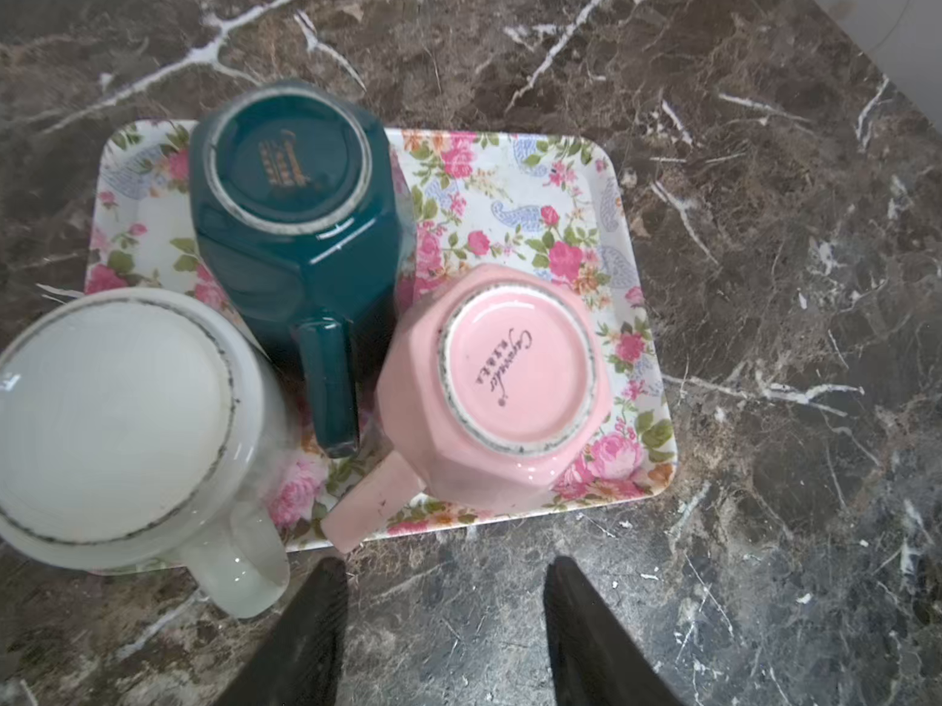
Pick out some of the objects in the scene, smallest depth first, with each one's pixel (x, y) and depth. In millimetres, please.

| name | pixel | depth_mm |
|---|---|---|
| dark green mug | [297, 214] | 115 |
| pink mug | [493, 383] | 116 |
| floral tray | [550, 208] | 268 |

